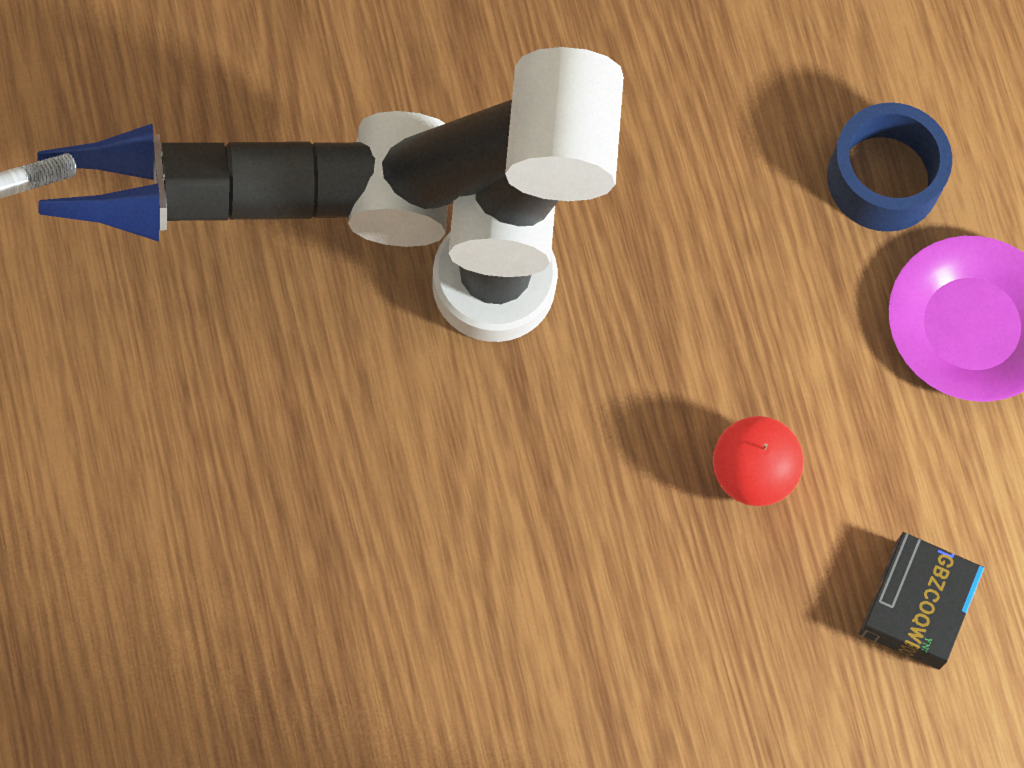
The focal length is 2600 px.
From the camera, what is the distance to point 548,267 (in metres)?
2.12

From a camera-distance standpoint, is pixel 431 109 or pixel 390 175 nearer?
pixel 390 175

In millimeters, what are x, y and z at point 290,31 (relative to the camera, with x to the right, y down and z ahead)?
(-188, -300, 2213)

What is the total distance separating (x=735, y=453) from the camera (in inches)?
80.71

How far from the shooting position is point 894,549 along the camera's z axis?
207.7cm

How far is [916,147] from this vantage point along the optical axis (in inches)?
86.68

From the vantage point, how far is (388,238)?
208.0cm

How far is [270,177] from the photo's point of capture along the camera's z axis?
6.635 feet

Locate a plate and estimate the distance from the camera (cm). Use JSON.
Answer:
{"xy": [963, 317], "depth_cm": 215.8}

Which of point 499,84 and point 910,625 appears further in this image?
point 499,84

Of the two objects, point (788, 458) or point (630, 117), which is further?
point (630, 117)

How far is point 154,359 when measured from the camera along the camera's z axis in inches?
83.18

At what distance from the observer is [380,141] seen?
204.5 cm

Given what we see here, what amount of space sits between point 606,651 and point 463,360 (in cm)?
26.7

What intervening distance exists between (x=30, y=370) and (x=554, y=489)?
434mm

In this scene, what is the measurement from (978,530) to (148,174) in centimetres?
72.5

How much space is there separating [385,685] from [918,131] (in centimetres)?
64.2

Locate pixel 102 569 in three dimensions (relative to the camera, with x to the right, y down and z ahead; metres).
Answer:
(-0.323, 0.146, 2.055)
